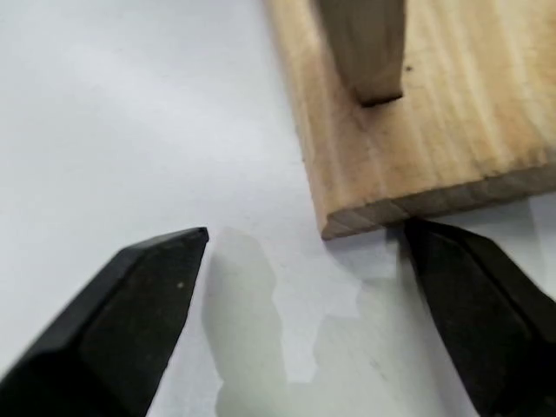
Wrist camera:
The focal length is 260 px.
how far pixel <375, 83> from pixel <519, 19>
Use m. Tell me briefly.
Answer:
A string stretched from pixel <375, 83> to pixel <519, 19> would measure 0.055 metres.
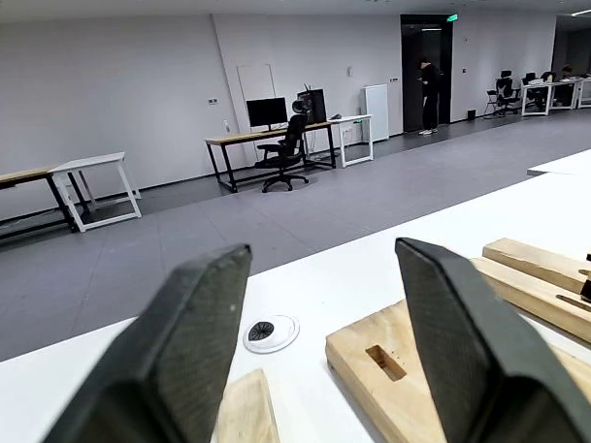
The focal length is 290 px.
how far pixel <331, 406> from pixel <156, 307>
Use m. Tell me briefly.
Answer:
A string stretched from pixel <331, 406> to pixel <156, 307> would measure 0.229 metres.
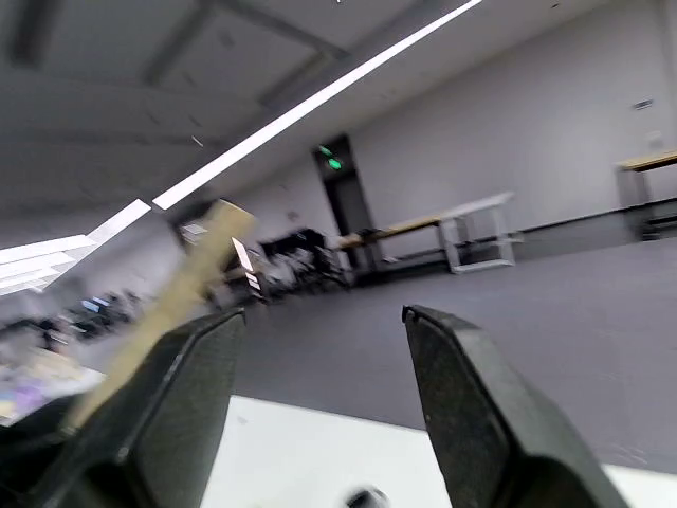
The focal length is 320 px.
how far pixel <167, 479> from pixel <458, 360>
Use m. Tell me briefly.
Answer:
A string stretched from pixel <167, 479> to pixel <458, 360> would measure 0.059 metres.
